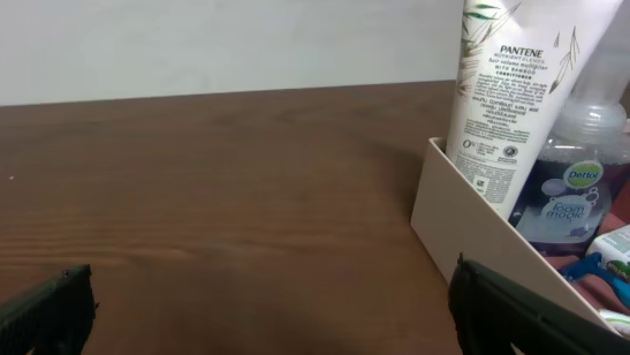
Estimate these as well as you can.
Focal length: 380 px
Prompt: What's the lateral misalignment of the bottle relative to the jaws, in inches? A rough figure will do. Leave out the unit. Use signs: + is right.
Response: 9

Prompt: What side-to-side motion aligns the claw with the white tube at 536,20, in inches? A rough figure will do. Leave out the unit. Use signs: + is right.
Response: 6

Prompt: What forward advance puts the fingertips level with the bottle, in inches? A rough figure will do. Leave out the unit.
Response: 6

Prompt: Given the gripper's current pointing direction, how far ahead of the fingertips is the white tube at 536,20, in inches? A rough figure will do. Leave out the unit.
Response: 6

